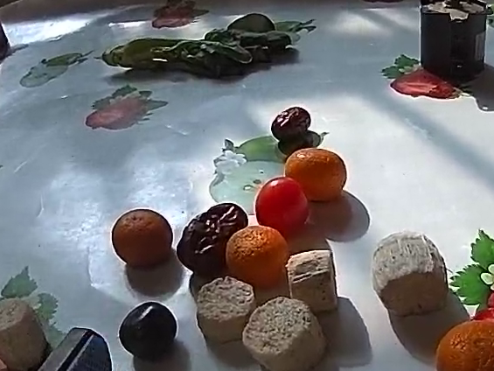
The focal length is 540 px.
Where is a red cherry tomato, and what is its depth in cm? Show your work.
Pixel: (282, 208)
Edge pixels: (257, 192), (308, 216)
Apparent size = sqrt((308 - 257)^2 + (216 - 192)^2) = 56 px
Real size ≈ 2.9 cm
Distance from the camera = focal length * real size / apparent size = 540 * 2.9 / 56 = 28.0 cm
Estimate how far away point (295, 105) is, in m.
0.415
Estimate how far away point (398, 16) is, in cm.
57.5
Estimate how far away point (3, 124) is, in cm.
44.2
